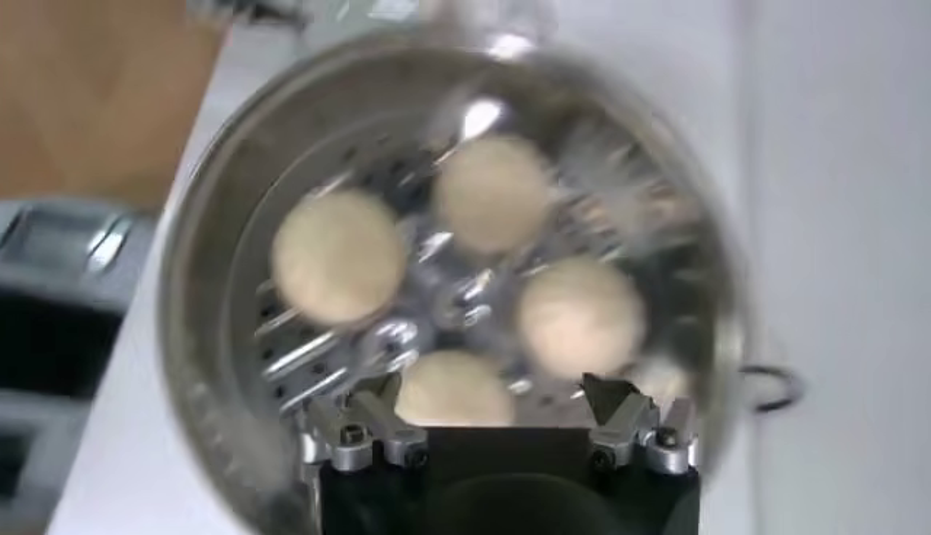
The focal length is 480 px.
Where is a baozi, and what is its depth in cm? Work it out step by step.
Pixel: (339, 256)
Opposite edges: (276, 286), (397, 226)
Size in the image = sqrt((397 - 276)**2 + (286 - 226)**2) = 135 px
Physical size ~ 7.7 cm
Depth = focal length * physical size / size in the image = 480 * 7.7 / 135 = 27.4 cm
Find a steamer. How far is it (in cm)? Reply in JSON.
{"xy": [204, 233], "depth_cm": 23.5}
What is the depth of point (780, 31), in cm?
60.3
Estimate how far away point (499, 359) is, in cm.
29.5
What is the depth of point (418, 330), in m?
0.29
